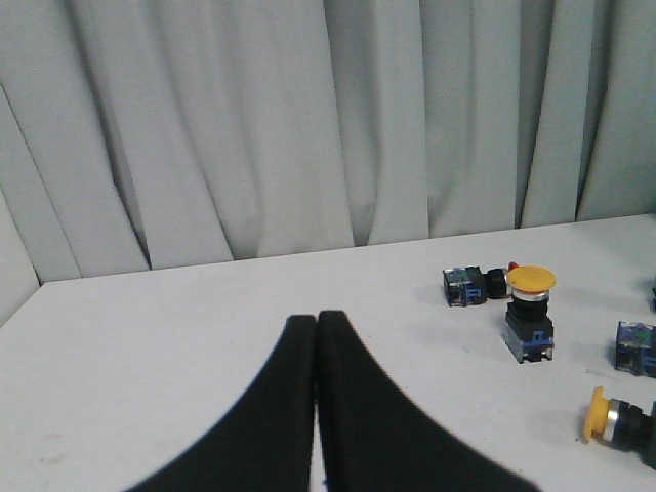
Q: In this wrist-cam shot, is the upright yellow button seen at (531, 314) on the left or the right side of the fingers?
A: Right, judging by the image.
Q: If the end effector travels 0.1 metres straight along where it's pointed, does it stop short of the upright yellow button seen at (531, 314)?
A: yes
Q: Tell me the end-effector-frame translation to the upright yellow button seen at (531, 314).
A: You'd move 0.167 metres right, 0.138 metres down and 0.258 metres forward.
